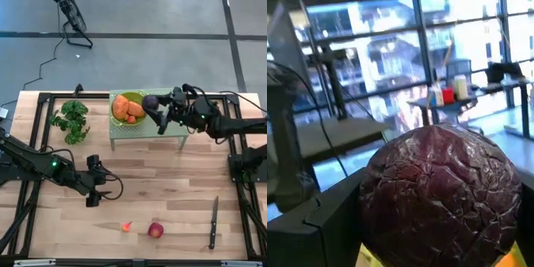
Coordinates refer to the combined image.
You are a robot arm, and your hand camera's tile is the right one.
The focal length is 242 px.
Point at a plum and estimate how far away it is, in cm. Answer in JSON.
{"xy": [438, 193], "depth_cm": 7.2}
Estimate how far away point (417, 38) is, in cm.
355.2
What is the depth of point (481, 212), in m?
0.072
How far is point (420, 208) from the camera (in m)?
0.072
